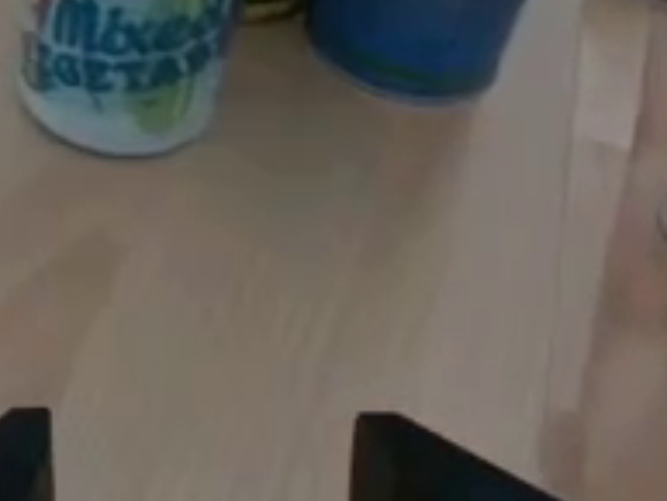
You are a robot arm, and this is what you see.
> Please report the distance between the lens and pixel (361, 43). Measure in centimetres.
~36.8 centimetres
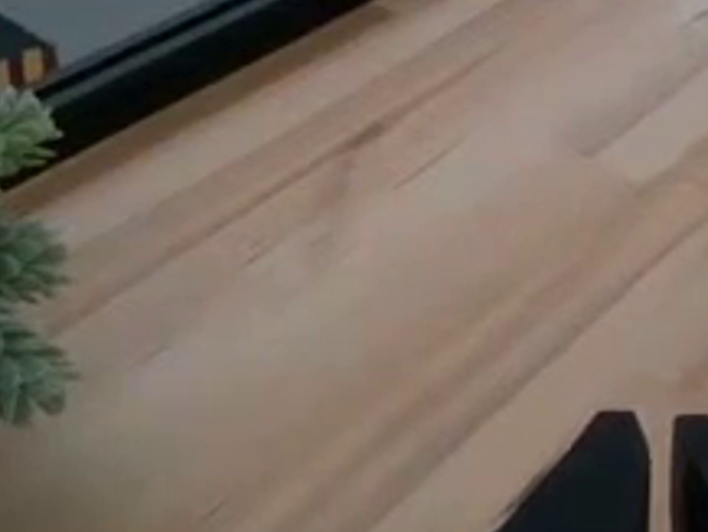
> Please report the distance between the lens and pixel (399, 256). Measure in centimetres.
~32.8 centimetres
